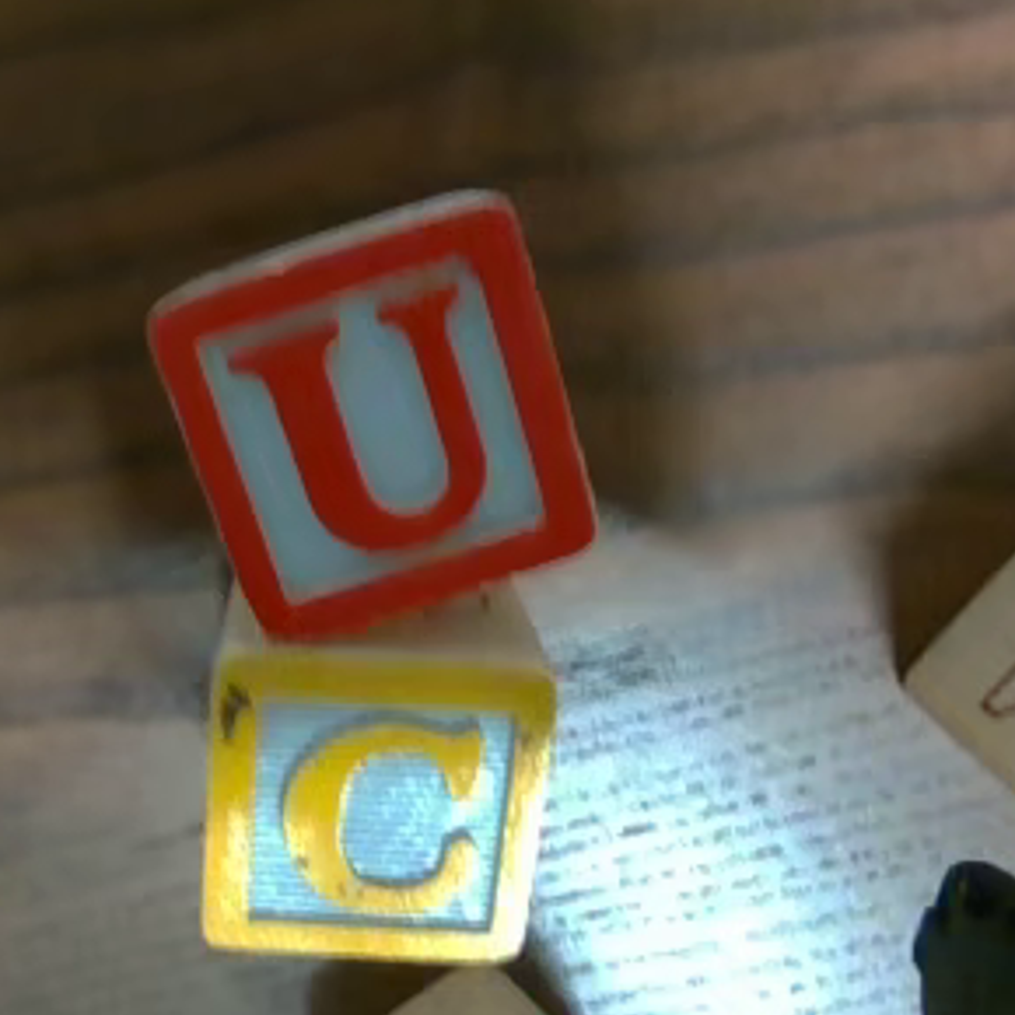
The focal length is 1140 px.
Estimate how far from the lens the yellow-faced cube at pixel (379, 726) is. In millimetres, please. 98 millimetres
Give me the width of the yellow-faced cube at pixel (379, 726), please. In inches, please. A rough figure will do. 1 inch
